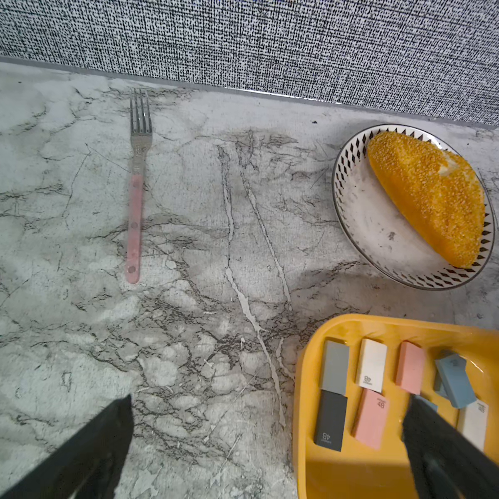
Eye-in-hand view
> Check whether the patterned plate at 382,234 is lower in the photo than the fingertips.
no
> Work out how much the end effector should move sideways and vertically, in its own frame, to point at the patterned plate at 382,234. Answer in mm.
right: 145 mm / down: 43 mm
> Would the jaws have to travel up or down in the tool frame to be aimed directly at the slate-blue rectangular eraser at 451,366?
down
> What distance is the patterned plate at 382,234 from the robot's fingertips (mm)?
290 mm
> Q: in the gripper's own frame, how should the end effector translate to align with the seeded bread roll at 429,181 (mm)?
right: 173 mm / up: 22 mm
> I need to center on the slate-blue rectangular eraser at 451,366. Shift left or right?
right
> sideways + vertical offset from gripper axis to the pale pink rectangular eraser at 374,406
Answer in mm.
right: 107 mm / down: 154 mm
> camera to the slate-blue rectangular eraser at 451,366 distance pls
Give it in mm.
290 mm
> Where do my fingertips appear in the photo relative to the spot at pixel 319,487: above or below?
above
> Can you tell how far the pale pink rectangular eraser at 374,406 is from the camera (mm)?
268 mm
